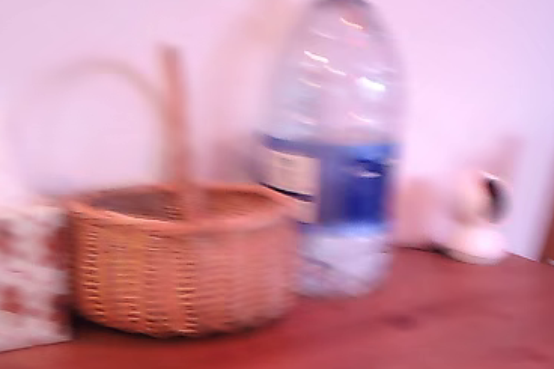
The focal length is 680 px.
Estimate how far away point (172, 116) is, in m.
0.742
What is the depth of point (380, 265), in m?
0.803
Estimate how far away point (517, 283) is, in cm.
82.3
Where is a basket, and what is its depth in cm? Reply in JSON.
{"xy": [178, 258], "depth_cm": 60.5}
